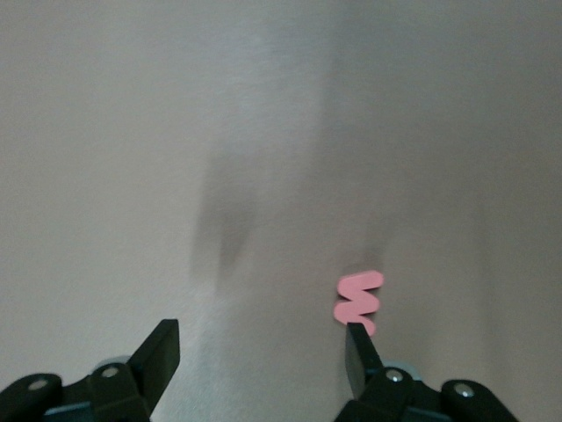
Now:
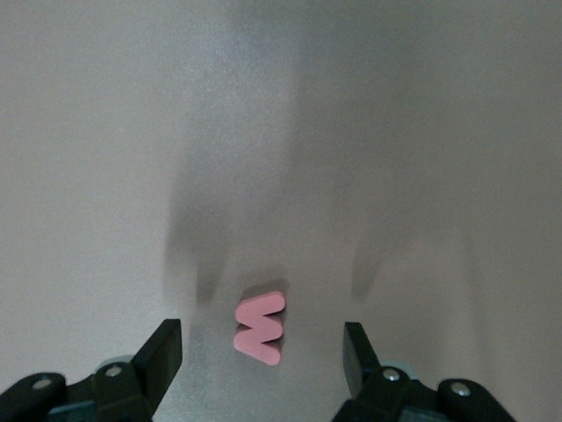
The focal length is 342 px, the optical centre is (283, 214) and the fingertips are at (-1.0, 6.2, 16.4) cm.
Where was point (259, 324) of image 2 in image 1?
[358, 297]
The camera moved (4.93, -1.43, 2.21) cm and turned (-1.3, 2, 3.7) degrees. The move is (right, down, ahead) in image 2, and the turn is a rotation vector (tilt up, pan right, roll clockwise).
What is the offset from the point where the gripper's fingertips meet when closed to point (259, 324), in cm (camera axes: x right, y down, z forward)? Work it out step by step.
Match in image 1: (358, 297)
Lens distortion: small
With the camera's turn undone = (358, 297) rotated by (1.3, -2, -3.7) degrees = (350, 284)
Shift in x = 350 - 259 = 91 px
Pixels from centre = 350 - 283 = 67 px
Depth = (focal length × move right - pixels from centre × move ahead) / shift = (342 × 4.93 - 67 × 2.21) / 91 = (1686.06 - 148.07) / 91 = 1537.99 / 91 = 16.9 cm
Right of the camera = (x - centre x) × depth / focal length = (259 - 283) × 16.9 / 342 = -1.2 cm
Down from the camera = (y - centre y) × depth / focal length = (324 - 214) × 16.9 / 342 = 5.4 cm
Offset = (right, down, depth) - fingertips = (-1.2, 5.4, 16.9) - (-1.0, 6.2, 16.4) = (-0.2, -0.8, 0.5) cm
If I closed now, would that point be between the fingertips? maybe
